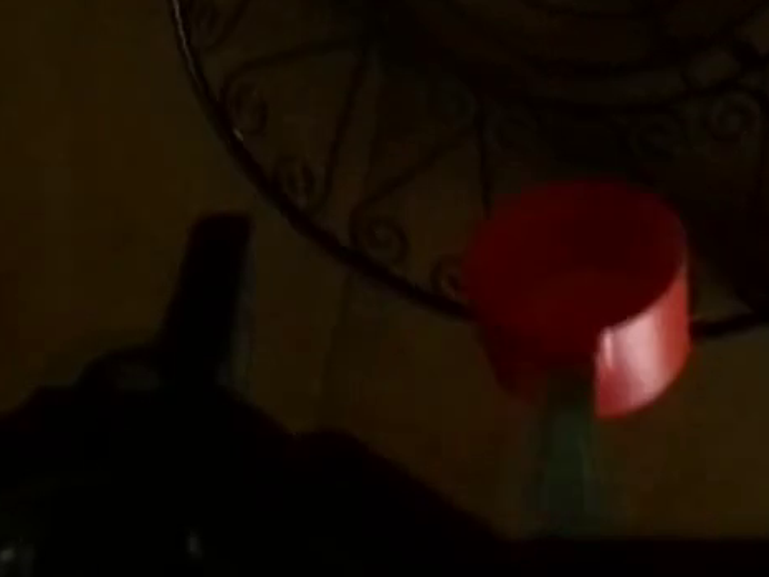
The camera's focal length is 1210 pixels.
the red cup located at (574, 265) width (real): 5.0 cm.
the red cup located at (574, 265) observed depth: 28.5 cm.
